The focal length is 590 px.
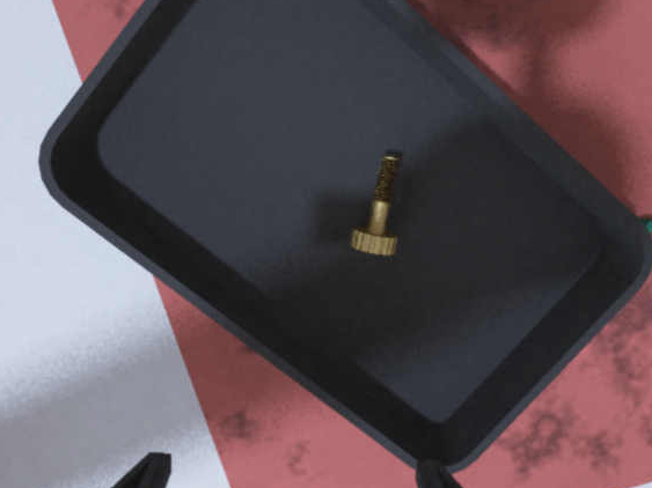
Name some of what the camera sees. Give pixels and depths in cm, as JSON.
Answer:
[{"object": "tray", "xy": [281, 174], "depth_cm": 24.7}, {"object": "bolt", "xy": [378, 215], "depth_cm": 24.0}]

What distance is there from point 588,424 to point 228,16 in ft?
0.808

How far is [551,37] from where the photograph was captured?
24.5 cm

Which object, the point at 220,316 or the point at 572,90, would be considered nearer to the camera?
the point at 220,316

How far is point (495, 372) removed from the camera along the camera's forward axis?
27.0cm

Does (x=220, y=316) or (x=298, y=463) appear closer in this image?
(x=220, y=316)

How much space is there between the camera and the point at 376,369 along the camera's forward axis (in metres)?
0.269

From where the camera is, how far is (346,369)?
268 millimetres

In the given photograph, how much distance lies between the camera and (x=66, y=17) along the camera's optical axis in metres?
0.232

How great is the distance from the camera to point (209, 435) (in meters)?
0.275

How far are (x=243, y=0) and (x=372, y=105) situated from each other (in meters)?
0.065

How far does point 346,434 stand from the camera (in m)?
0.278

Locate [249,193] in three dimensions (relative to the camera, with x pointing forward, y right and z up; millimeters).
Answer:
(248, -32, 21)

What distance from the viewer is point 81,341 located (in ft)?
0.858

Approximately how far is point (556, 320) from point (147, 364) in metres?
0.182

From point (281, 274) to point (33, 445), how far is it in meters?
0.141

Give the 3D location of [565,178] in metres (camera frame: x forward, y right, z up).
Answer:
(0.239, 0.096, 0.026)
